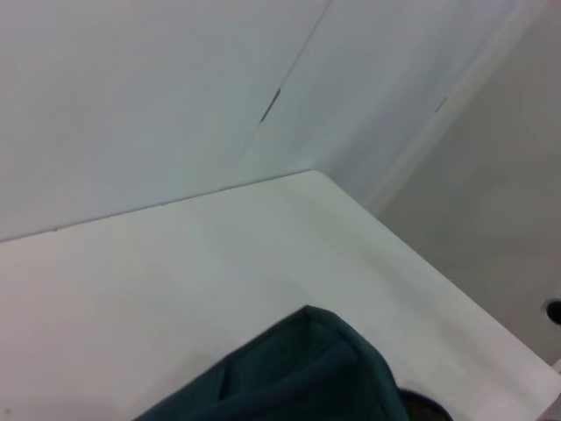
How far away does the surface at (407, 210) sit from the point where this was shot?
175.1 cm
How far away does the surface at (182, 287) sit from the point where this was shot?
49.4 cm
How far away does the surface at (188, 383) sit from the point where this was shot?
40.6 cm
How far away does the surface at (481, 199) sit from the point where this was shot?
162.3 cm
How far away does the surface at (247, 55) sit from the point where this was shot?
48.9 cm
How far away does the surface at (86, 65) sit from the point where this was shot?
35.4 cm
